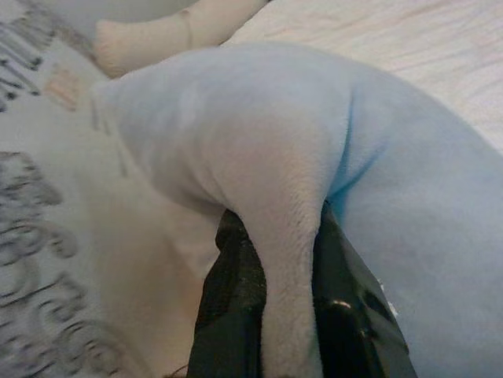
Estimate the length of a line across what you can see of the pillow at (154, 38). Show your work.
Real size ≈ 41.8 cm
Edges: (96, 51), (246, 20)
Apparent size = sqrt((246 - 96)^2 + (51 - 20)^2) = 153 px
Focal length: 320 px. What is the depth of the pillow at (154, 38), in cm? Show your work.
Distance from the camera = focal length * real size / apparent size = 320 * 41.8 / 153 = 87.4 cm
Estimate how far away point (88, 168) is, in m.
0.315
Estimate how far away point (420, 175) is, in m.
0.107
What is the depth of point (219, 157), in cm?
8.6
